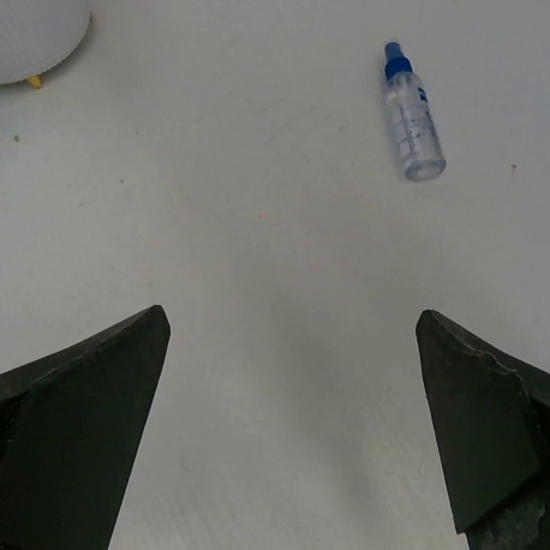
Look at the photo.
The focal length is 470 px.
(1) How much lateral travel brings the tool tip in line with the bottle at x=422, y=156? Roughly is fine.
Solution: From here, 9 cm right.
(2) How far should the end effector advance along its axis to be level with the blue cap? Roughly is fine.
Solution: Around 29 cm forward.
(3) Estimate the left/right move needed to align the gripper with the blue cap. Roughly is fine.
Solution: Estimate: 8 cm right.
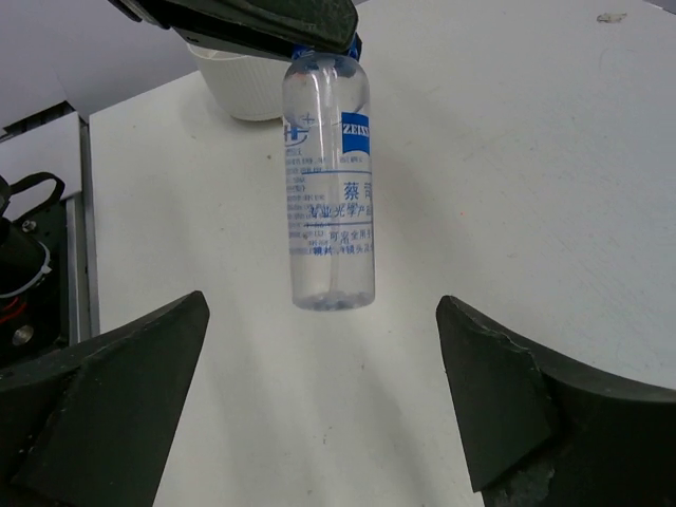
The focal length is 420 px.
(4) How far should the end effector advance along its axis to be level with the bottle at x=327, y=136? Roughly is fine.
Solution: Around 4 cm forward.
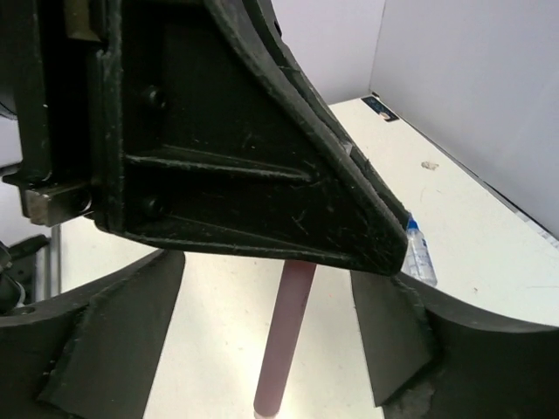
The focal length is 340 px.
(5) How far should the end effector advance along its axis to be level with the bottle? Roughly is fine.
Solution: Around 16 cm forward.
